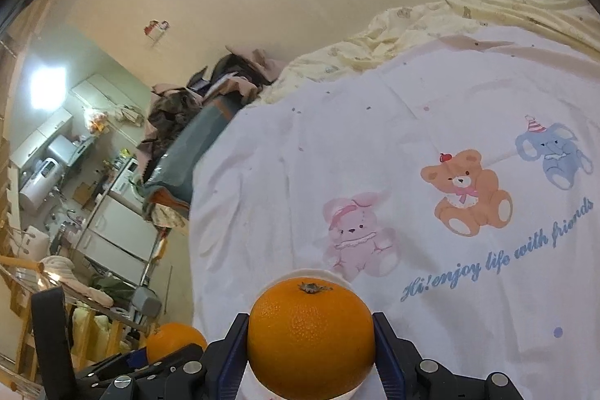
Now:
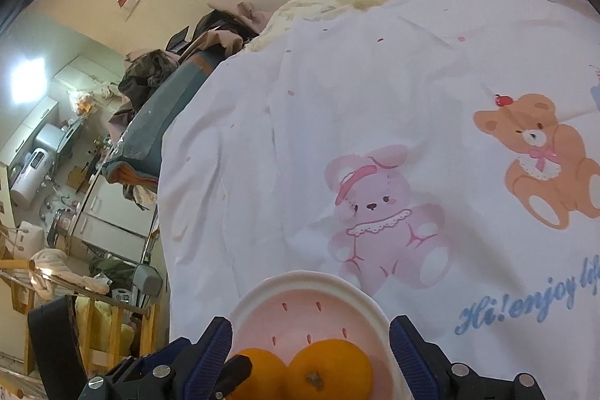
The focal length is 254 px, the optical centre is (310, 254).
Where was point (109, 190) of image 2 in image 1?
[115, 211]
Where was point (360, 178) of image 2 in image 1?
[345, 213]
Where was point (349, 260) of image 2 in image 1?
[336, 264]
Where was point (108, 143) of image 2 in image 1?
[117, 165]
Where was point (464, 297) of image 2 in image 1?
[405, 279]
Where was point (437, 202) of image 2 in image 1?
[392, 226]
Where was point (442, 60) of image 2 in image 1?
[408, 128]
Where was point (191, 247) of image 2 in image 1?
[218, 259]
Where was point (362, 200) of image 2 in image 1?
[346, 227]
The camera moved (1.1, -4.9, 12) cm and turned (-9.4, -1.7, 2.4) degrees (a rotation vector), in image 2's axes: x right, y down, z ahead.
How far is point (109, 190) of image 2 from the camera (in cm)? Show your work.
In image 1: (115, 211)
Lens distortion: too large to triangulate
Depth by eye ≈ 183.6 cm
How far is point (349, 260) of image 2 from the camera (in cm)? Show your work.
In image 1: (336, 264)
Lens distortion: small
Corrected for the turn = (336, 264) rotated by (9.4, 1.7, -2.4) degrees = (343, 221)
Shift in y = 221 − 260 = -39 px
Pixels from centre = 221 − 254 = -33 px
Depth = (focal length × move down − pixels from centre × move ahead) ÷ shift = (254 × (-4.9) − (-33) × 12) ÷ (-39) = (-1244.6 − (-396)) ÷ (-39) = -848.6 ÷ (-39) = 21.8 cm
